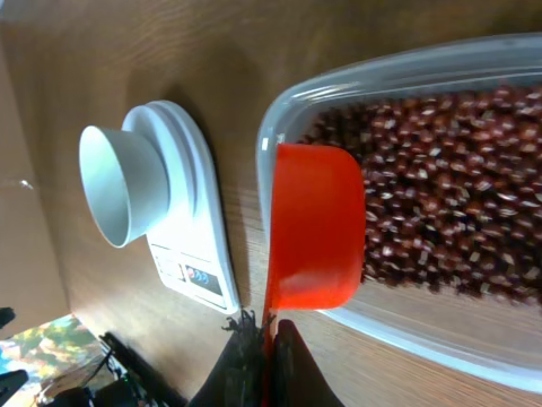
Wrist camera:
depth from camera for the spot at 168,308
(Unit: cm) A rough figure will do.
53
Which of the spot at 400,230 and the spot at 238,352 is at the greater distance from the camera?
spot at 400,230
distance from camera to the spot at 244,258 (cm)? A rough figure will do.
36
In three-dimensional space, how far apart are the spot at 364,20 and the spot at 244,258 (cm)? A rough figure will do.
23
How far into the scene is the spot at 364,20, counting from the camera (cm)? A rough figure will do.
22
which is nearer, the spot at 262,41 or the spot at 368,126
spot at 368,126
